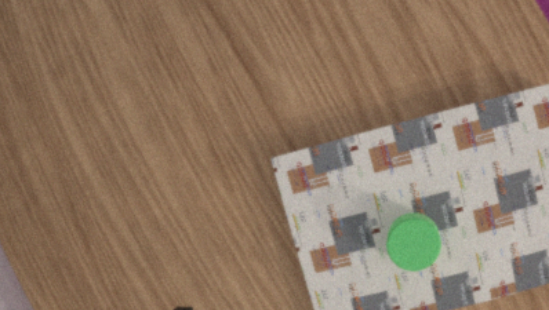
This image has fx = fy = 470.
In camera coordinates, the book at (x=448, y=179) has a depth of 33.2 centimetres.
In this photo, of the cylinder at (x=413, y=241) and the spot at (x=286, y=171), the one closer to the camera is the cylinder at (x=413, y=241).
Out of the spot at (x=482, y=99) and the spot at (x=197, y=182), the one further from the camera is the spot at (x=197, y=182).
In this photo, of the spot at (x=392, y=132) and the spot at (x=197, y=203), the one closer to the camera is the spot at (x=392, y=132).
